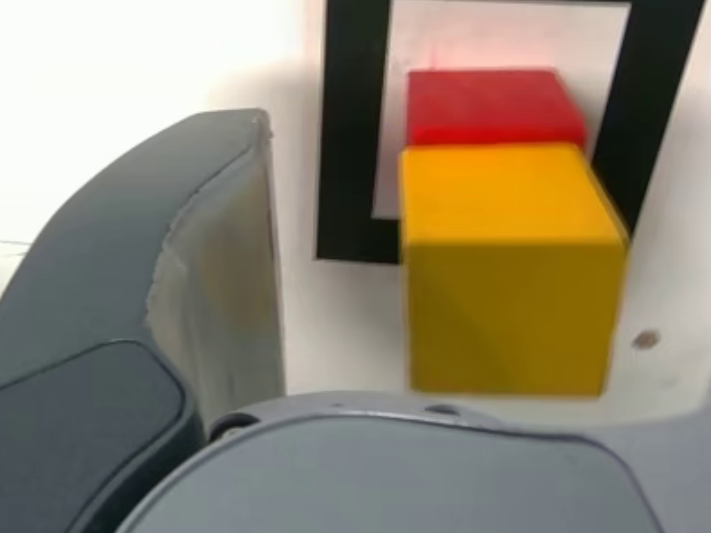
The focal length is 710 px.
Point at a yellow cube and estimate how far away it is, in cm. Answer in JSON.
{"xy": [512, 229], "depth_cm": 13.5}
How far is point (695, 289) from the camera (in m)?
0.22
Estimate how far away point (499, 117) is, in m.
0.17
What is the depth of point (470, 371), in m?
0.15
